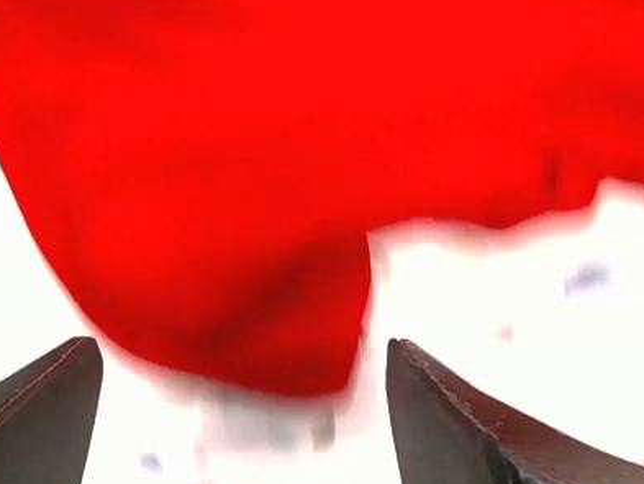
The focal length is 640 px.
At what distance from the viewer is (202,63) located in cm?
19.5

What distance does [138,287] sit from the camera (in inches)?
7.62

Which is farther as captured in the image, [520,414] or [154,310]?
[154,310]

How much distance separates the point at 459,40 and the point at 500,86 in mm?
19

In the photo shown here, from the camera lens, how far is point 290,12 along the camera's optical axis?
0.640 ft

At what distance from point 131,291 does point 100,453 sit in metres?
0.053

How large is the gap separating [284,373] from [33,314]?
8.1 cm

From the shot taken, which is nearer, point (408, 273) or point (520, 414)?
point (520, 414)

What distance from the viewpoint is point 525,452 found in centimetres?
8.4

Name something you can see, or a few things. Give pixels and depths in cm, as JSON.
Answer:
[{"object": "red t-shirt", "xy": [282, 95], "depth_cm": 19.6}]

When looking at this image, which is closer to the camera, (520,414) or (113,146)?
(520,414)

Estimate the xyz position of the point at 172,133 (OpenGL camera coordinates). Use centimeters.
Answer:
(-4.6, 3.3, -19.5)

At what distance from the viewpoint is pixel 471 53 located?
198mm

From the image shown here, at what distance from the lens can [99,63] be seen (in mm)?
194

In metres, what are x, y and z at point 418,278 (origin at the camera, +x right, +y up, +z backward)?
(0.030, -0.011, -0.201)

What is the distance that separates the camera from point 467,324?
0.663 feet

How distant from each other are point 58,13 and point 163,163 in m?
0.057

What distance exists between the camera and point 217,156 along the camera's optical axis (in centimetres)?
19.6
